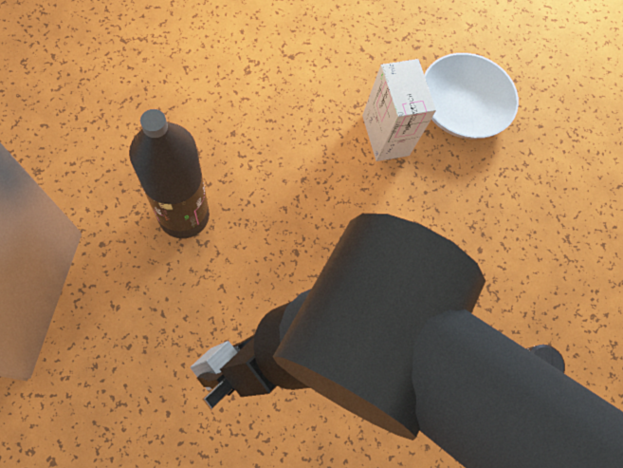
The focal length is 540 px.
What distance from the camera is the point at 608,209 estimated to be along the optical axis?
3.302ft

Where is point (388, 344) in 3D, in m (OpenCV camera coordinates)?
(0.042, 0.061, 0.301)

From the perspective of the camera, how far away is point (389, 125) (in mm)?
887

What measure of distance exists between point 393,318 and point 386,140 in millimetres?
647

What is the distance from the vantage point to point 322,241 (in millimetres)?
927

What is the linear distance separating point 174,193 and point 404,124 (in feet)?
1.275

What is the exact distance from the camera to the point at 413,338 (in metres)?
0.305

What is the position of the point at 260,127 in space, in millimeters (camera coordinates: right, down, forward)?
(-94, -196, 986)

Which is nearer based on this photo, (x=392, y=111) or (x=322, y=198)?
(x=392, y=111)

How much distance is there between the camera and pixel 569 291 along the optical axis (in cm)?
94.5

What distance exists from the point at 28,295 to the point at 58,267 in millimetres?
86

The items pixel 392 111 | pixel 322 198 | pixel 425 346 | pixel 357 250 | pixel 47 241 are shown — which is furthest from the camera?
pixel 322 198

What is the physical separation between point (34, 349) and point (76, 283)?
0.118 meters

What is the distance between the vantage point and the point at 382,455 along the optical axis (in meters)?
0.826

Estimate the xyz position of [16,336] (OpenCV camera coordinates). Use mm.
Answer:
(-408, 142, 729)

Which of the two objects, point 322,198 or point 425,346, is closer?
point 425,346

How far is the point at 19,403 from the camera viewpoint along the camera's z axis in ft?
2.599

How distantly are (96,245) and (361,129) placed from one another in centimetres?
51.6

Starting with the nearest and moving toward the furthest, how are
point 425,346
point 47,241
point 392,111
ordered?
point 425,346 < point 47,241 < point 392,111

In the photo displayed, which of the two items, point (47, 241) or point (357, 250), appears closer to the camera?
point (357, 250)

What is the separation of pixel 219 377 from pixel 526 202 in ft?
2.359

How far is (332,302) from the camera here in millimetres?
319

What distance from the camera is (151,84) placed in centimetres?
99.1
